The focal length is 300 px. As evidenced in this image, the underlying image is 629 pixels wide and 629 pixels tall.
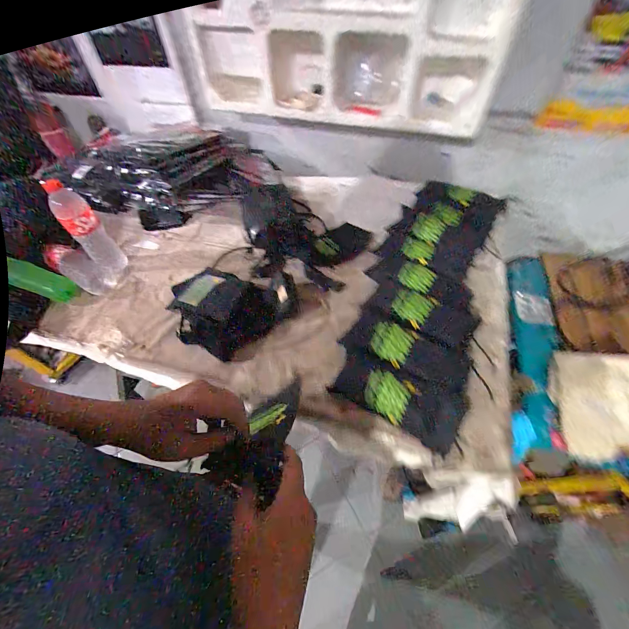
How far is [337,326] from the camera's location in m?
0.583

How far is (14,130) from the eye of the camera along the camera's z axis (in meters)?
0.900

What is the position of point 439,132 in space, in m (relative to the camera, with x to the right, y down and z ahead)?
(0.328, -0.477, 0.782)

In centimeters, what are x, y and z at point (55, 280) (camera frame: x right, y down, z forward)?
(-58.0, -7.6, 67.0)

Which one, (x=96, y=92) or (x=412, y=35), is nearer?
(x=412, y=35)

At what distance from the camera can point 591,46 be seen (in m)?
0.615

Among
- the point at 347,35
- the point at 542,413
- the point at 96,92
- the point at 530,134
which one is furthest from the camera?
the point at 96,92

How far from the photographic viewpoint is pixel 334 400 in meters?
0.490

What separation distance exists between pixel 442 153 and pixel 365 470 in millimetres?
1177

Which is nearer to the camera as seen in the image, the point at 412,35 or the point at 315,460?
the point at 412,35

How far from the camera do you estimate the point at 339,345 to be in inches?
21.65

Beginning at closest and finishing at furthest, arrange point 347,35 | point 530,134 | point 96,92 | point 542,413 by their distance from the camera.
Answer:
point 347,35
point 542,413
point 530,134
point 96,92

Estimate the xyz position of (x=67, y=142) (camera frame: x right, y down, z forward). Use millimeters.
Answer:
(-712, -494, 861)

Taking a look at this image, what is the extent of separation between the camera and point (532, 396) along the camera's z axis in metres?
0.675

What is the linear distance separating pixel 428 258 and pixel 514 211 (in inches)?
16.65

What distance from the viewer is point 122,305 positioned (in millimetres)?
680

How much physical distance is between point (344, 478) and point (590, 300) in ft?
3.442

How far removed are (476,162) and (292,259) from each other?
621 millimetres

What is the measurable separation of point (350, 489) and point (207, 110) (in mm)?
1439

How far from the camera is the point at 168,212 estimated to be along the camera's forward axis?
32.29 inches

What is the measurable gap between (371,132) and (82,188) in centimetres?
83.9

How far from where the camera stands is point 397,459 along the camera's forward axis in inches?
19.28

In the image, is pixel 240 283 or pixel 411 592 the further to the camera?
pixel 411 592
